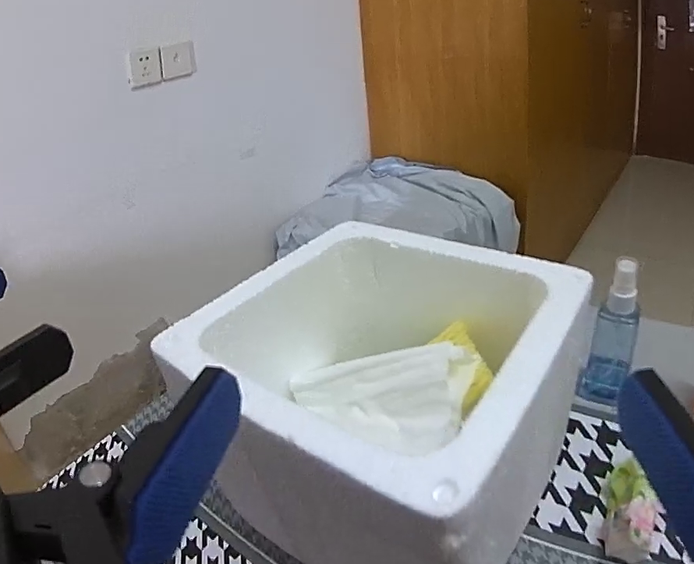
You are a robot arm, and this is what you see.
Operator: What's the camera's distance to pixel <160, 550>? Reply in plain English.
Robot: That's 0.07 metres.
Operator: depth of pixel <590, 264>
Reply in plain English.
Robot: Depth: 1.91 metres.
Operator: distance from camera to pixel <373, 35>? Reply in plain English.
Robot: It's about 1.44 metres away.
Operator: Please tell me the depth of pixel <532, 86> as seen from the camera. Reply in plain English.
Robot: Maybe 1.22 metres.
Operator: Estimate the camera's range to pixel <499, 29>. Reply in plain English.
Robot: I'd say 1.16 metres.
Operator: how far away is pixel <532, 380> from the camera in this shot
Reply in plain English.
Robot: The camera is 0.18 metres from pixel <532, 380>.
